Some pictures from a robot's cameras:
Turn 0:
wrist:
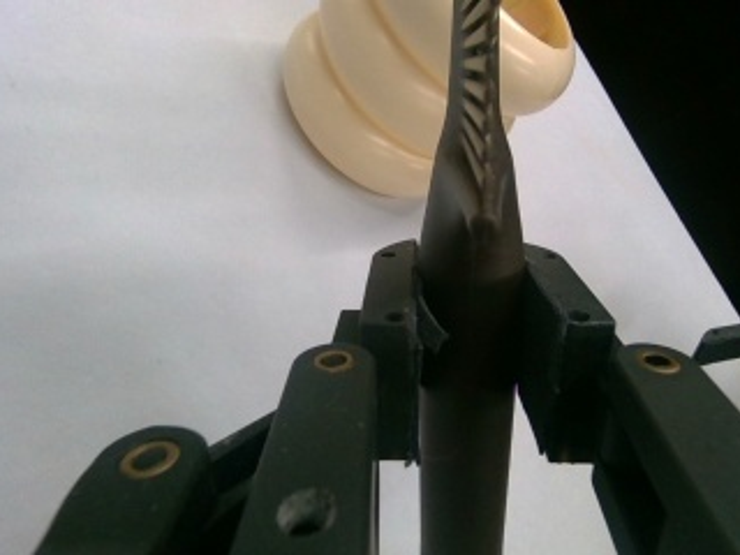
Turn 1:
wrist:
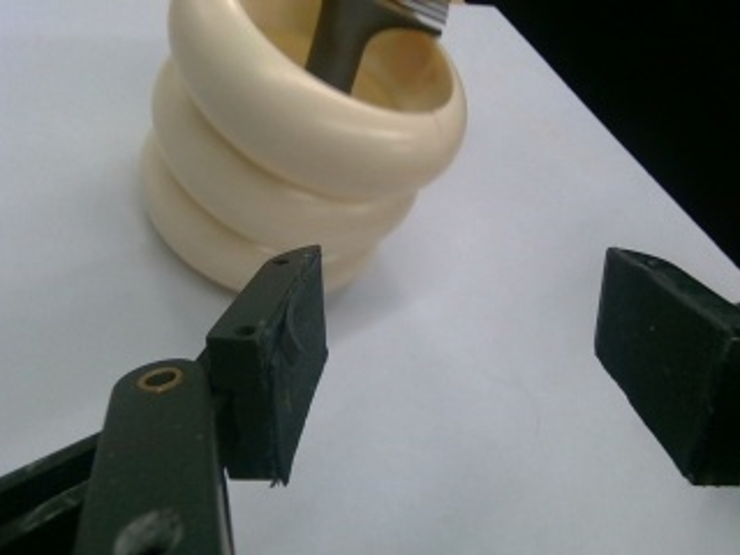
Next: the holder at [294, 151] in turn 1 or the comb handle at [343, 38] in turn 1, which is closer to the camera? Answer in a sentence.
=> The holder is the nearer one.
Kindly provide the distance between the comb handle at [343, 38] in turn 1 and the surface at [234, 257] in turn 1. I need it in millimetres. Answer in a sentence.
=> The distance is about 88 mm.
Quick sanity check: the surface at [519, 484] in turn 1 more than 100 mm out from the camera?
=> Yes
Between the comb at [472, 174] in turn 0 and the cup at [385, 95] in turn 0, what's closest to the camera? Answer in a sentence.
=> I'd say the comb.
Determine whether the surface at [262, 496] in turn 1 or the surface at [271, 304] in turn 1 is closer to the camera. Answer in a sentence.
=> The surface at [271, 304] in turn 1 sits closer.
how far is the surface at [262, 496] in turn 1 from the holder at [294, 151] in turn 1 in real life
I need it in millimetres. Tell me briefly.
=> About 113 mm apart.
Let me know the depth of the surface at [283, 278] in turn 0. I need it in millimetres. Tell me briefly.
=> 192 mm.
